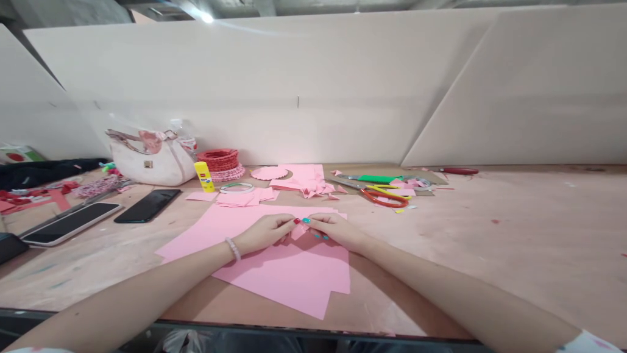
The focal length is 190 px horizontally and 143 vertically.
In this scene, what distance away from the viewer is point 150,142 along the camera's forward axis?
19.77 inches

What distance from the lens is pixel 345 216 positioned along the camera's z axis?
436mm

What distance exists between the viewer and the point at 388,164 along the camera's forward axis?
75.5cm

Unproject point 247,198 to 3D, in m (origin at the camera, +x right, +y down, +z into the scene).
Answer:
(-0.174, 0.075, 0.480)

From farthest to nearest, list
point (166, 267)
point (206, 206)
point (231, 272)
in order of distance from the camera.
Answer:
point (206, 206) → point (231, 272) → point (166, 267)

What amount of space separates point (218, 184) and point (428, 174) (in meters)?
0.692

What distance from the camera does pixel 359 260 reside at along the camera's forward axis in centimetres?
32.0

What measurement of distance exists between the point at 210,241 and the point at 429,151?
2.492ft

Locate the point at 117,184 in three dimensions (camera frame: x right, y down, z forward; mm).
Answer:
(-592, 31, 495)

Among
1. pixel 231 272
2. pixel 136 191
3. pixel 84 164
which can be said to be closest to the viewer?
pixel 231 272

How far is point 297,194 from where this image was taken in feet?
1.688

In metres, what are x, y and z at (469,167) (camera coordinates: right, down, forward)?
(0.565, -0.041, 0.809)

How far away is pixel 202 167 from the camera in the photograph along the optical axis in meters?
0.470

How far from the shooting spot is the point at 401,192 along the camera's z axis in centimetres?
55.1

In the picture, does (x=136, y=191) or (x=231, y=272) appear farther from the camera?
(x=136, y=191)

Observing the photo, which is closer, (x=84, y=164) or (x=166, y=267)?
(x=166, y=267)

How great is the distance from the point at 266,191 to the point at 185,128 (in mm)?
380

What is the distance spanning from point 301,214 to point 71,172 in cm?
85.9

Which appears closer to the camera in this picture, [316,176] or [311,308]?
[311,308]

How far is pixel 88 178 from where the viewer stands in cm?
55.5

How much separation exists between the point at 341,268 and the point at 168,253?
301 mm

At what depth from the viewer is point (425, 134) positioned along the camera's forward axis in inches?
26.25

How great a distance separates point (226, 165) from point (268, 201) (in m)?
0.229
